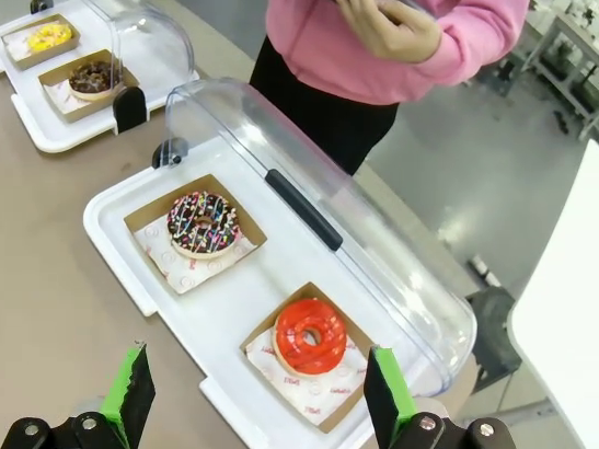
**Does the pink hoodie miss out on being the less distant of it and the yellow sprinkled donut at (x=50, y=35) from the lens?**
no

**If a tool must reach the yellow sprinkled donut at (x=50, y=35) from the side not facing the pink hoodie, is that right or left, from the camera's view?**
left

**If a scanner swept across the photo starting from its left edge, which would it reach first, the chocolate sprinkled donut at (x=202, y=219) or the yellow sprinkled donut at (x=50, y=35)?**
the yellow sprinkled donut

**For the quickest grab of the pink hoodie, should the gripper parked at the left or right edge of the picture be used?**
right

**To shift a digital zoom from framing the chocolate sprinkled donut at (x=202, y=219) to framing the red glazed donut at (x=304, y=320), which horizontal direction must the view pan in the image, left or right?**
right

